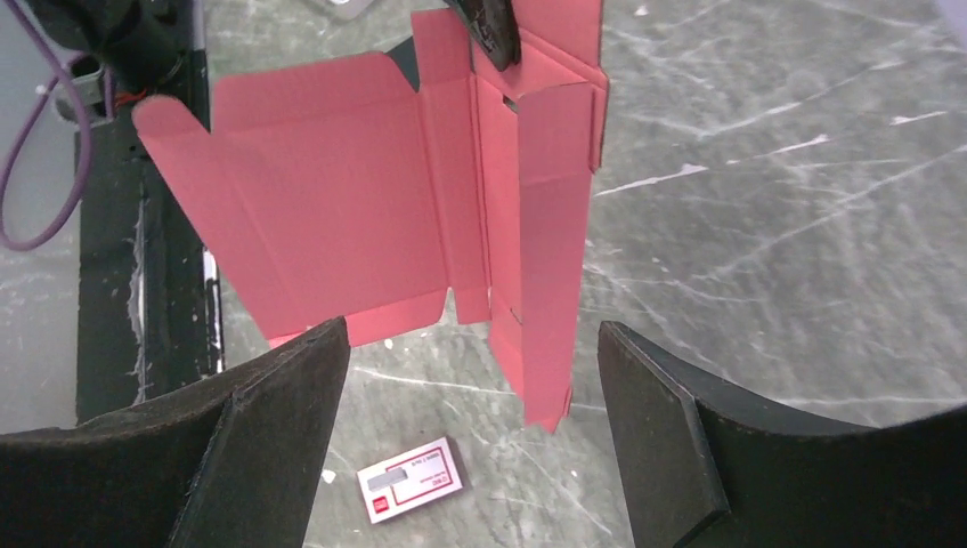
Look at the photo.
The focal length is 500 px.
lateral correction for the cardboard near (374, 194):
Left: 4.7 cm
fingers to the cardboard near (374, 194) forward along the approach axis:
8.7 cm
